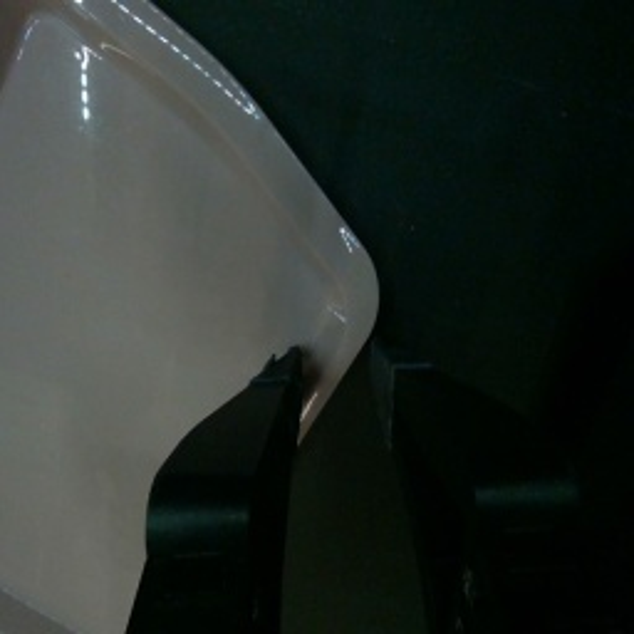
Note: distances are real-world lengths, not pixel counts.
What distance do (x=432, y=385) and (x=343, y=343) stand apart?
46mm

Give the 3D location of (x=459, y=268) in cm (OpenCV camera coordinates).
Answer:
(5.2, -1.3, 14.0)

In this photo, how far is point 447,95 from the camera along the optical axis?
12.7 centimetres

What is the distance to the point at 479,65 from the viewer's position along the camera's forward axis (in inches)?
4.91

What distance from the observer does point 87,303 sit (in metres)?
0.148

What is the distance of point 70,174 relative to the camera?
0.454 feet

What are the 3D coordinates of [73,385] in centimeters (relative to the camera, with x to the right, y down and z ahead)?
(-9.9, 2.0, 15.7)

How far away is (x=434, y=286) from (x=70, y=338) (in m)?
0.142

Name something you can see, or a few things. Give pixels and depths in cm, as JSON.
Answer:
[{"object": "plate", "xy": [125, 273], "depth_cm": 14.4}]

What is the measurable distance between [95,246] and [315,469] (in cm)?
10.9

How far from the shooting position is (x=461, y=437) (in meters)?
0.081

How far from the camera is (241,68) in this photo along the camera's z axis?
13.1 centimetres

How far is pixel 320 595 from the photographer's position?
0.606 feet

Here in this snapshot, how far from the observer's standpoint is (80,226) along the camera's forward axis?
0.142 m

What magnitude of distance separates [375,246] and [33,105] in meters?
0.126
